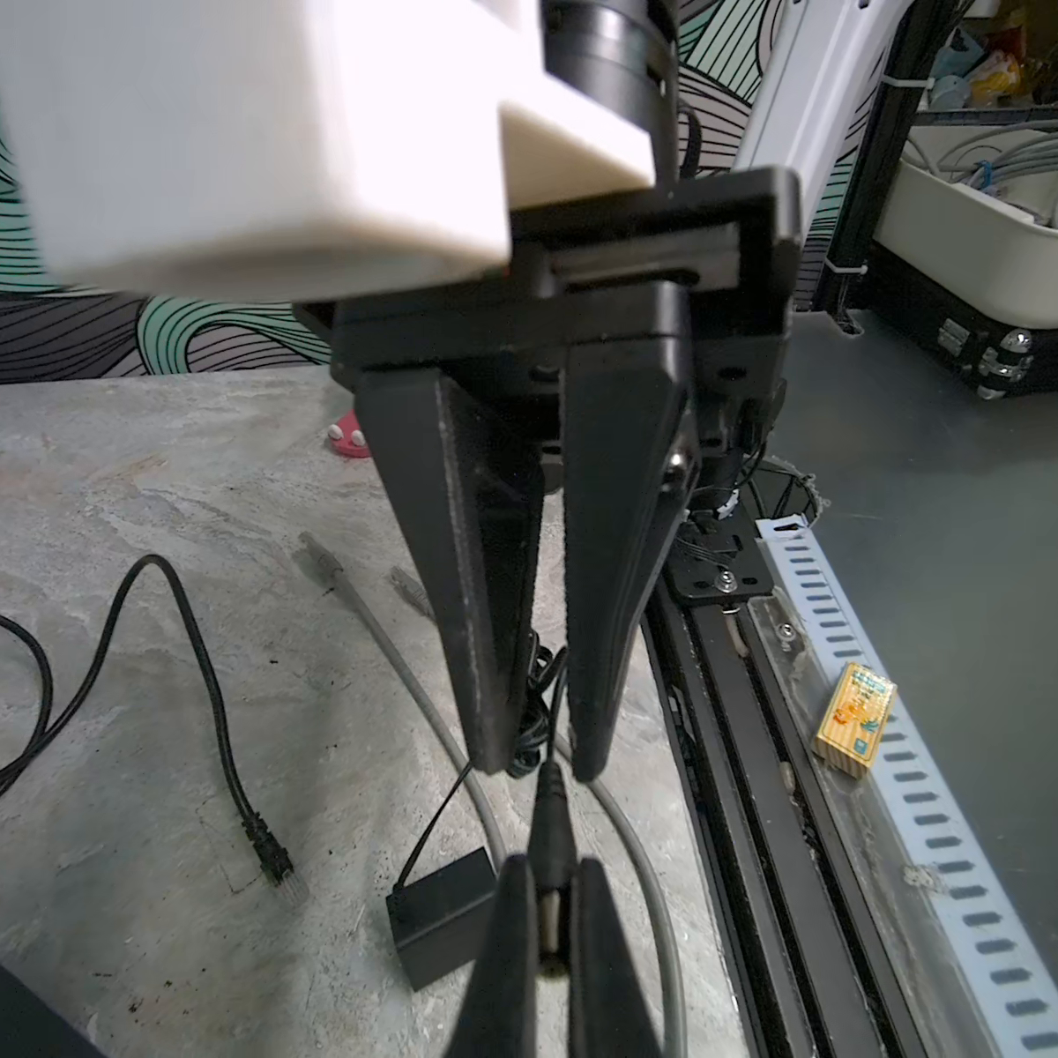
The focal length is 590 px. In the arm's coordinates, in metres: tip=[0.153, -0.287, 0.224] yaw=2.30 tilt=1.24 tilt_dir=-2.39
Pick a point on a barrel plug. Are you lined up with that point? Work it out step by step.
Barrel plug: at (548, 860)
Spot straight below the gripper: below the picture
Error right in the picture ≈ 0.001 m
Error up in the picture ≈ 0.003 m
Picture right, in the arm's axes = (cos(yaw), sin(yaw)) = (cos(2.30), sin(2.30)) = (-0.666, 0.746)
Picture up, in the arm's axes = (-sin(yaw), cos(yaw)) = (-0.746, -0.666)
Move = error right × picture right + error up × picture up = 0.001 × (-0.666, 0.746) + 0.003 × (-0.746, -0.666) = (-0.003, -0.001) m
New position = tip + move = (0.153, -0.287) + (-0.003, -0.001) = (0.150, -0.288) m
Length of the move = √((-0.003)² + (-0.001)²) = 0.003 m
Lined up (within 0.02 m)? 0.003 < 0.02, so yes
